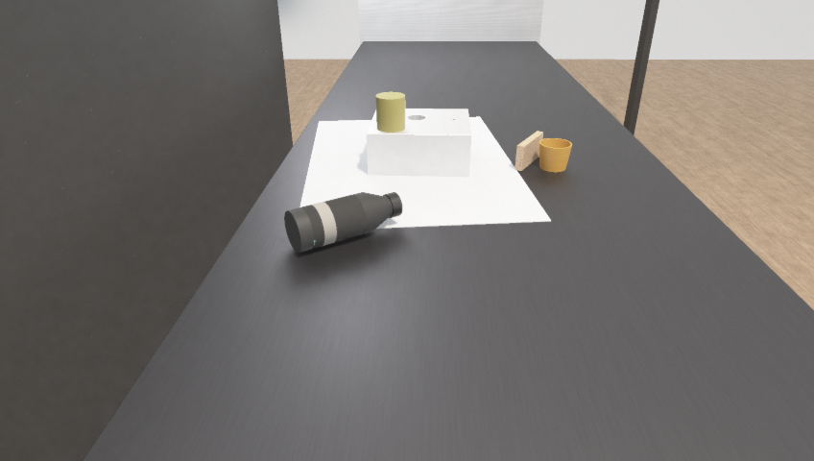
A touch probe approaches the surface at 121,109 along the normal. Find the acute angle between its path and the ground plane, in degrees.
0
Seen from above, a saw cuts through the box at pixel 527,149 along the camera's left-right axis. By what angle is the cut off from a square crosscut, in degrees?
33
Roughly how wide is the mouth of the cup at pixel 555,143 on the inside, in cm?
4
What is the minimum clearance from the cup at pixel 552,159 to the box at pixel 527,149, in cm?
1
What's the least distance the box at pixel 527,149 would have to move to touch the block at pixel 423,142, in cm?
7
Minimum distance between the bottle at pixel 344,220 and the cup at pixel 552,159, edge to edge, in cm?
28
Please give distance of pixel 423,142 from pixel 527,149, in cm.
16
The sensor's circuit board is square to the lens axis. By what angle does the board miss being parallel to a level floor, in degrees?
62
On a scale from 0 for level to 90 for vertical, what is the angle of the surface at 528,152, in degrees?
90
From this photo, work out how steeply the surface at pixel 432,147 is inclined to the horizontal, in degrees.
90
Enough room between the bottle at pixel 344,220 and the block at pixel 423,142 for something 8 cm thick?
Yes
